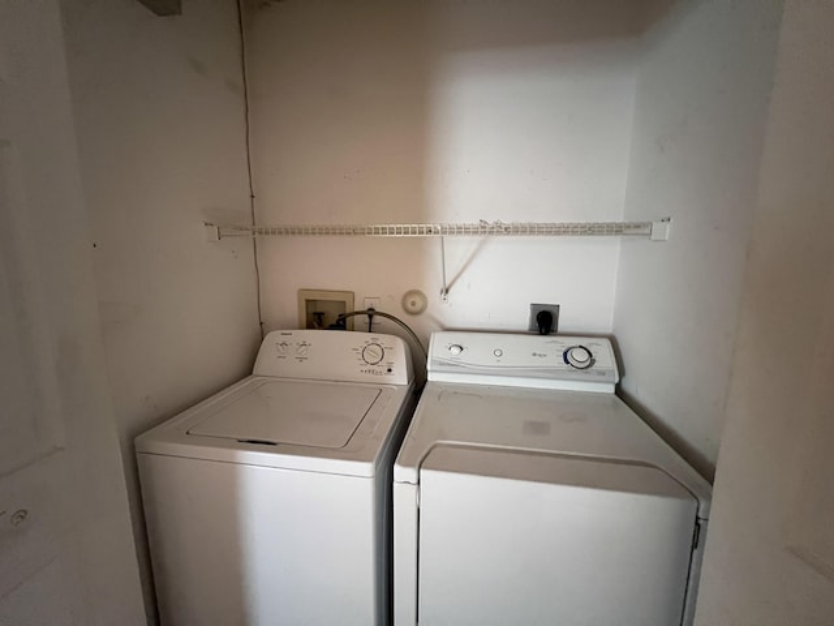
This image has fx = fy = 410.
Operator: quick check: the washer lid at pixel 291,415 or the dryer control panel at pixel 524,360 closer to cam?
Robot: The washer lid
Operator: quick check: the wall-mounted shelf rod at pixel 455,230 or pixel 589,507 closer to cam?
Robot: Pixel 589,507
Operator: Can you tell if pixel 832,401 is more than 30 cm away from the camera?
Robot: Yes
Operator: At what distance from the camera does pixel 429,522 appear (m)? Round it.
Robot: Approx. 0.97 m
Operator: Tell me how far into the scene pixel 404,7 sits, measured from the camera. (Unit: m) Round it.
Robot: Approx. 1.44 m
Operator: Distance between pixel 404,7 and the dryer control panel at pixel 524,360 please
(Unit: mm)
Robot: Approx. 1299 mm
